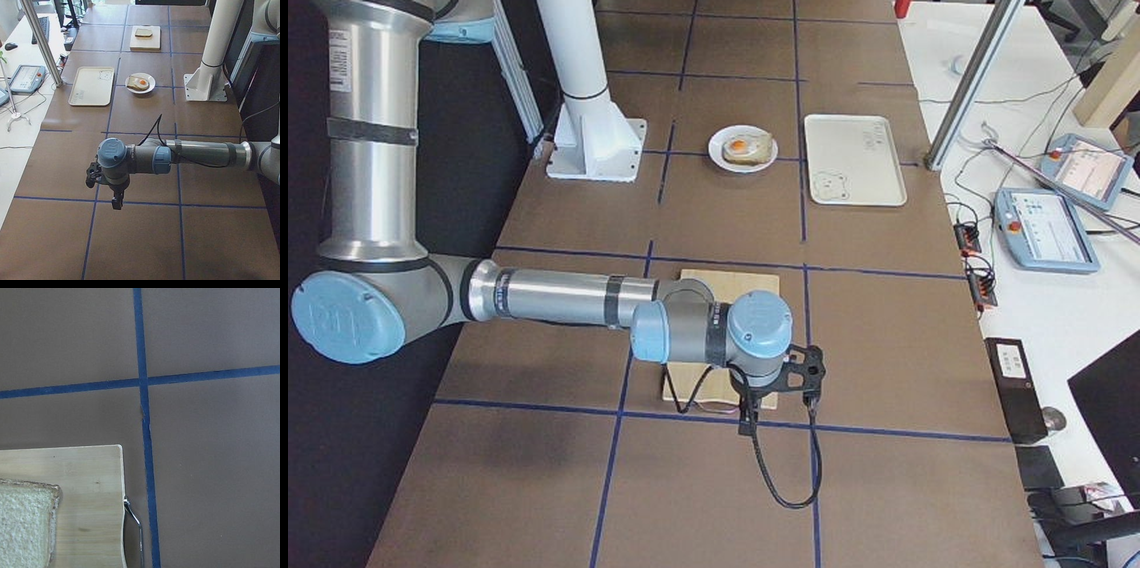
Prompt: Report the depth value at the thin metal handle at pixel (141, 538).
Response: Approx. 33.1 cm.

Prompt: Work out how far pixel (35, 313) is from the camera's viewpoint.
Response: Approx. 34.8 cm.

Prompt: Depth to pixel (190, 393), please.
Response: Approx. 32.8 cm.

Prompt: What distance separates pixel (147, 521) from the camera?
Response: Approx. 33.2 cm.

Prompt: What distance is pixel (109, 345) from the camera at?
Response: Approx. 33.8 cm.

